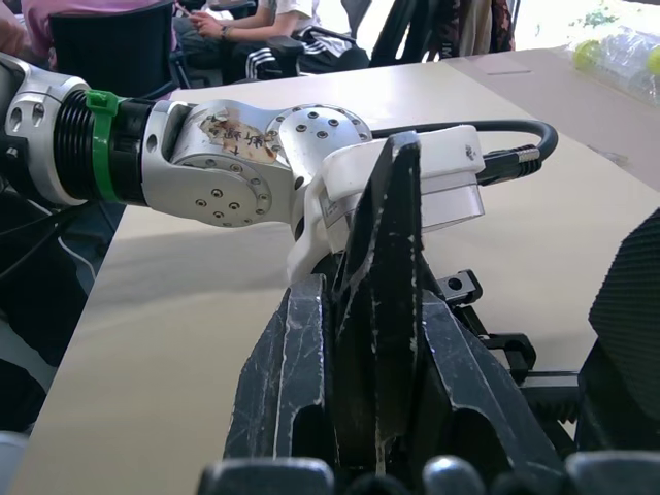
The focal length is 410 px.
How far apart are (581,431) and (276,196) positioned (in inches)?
5.93

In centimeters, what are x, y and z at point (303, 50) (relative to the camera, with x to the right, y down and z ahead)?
(-7.7, -58.6, 119.3)

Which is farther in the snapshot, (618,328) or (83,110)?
(83,110)

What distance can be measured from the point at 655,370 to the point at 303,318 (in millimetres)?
69

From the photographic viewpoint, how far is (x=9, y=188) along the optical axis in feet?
0.690

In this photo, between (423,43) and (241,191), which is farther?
(423,43)

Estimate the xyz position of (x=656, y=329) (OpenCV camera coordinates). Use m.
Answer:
(0.061, 0.015, 0.074)

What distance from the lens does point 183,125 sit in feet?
0.661

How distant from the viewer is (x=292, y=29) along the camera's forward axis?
5.531ft

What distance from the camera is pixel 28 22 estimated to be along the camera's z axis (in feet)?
3.569

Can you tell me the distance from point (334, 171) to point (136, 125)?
0.396 ft

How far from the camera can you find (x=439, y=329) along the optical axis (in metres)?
0.070

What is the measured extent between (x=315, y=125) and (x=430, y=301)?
0.141 m

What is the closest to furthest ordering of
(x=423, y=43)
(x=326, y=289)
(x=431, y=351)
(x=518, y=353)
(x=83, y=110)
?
(x=431, y=351)
(x=326, y=289)
(x=518, y=353)
(x=83, y=110)
(x=423, y=43)

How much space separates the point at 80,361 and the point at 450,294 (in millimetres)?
193

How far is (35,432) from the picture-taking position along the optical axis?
0.185m

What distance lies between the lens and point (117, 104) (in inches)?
7.25

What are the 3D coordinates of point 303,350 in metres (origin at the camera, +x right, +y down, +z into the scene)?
(-0.004, 0.016, 0.064)

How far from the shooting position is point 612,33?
454 mm

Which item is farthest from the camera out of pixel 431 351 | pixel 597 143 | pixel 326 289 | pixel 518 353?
pixel 597 143

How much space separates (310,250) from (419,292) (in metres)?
0.097

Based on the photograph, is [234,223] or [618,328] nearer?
[618,328]

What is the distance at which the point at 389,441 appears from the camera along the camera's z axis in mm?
69
